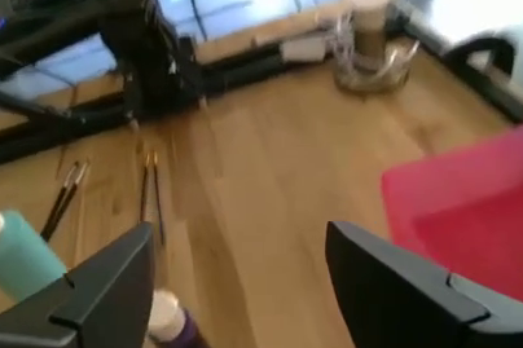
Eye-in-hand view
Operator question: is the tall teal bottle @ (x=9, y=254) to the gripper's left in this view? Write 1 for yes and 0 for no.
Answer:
1
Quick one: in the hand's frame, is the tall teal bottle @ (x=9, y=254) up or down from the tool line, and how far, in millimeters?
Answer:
down by 120
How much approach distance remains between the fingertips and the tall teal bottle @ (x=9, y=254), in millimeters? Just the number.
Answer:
179
